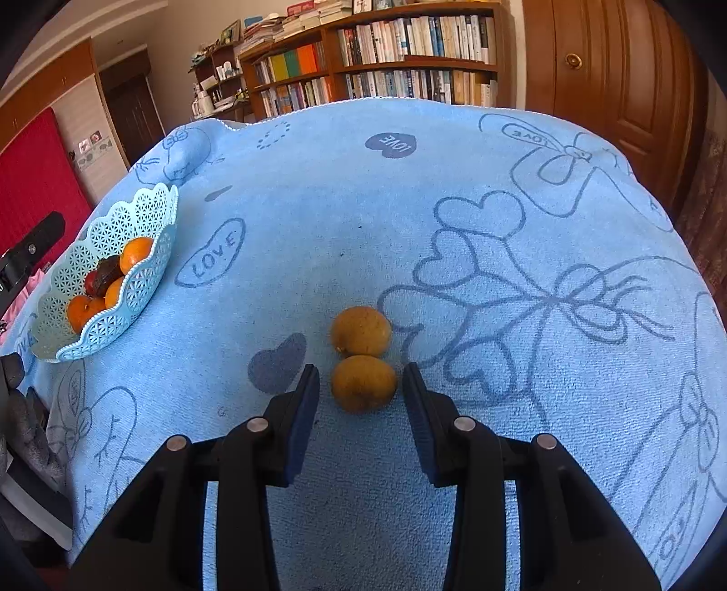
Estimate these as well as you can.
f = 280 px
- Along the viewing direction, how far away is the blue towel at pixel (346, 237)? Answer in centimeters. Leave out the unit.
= 19.8
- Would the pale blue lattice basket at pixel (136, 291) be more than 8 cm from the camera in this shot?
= Yes.
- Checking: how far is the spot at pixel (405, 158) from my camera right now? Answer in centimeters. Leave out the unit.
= 26.6
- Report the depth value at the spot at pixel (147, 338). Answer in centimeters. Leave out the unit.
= 16.3
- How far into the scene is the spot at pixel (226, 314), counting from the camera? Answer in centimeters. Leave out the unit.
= 17.0
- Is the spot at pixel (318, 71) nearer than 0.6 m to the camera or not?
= No.
